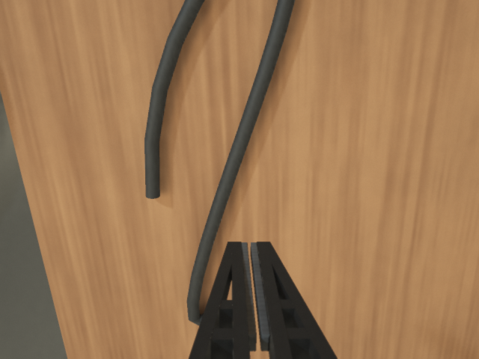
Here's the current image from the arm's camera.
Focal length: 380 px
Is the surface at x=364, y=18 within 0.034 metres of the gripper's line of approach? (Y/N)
N

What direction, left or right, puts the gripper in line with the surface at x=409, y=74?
For the surface at x=409, y=74, it's right.

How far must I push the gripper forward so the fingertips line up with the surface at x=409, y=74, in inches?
I'd say 3.0 inches.

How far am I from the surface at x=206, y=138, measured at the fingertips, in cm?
Around 8.1 centimetres, I'd say.

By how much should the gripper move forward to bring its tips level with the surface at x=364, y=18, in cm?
Around 7.6 centimetres forward.

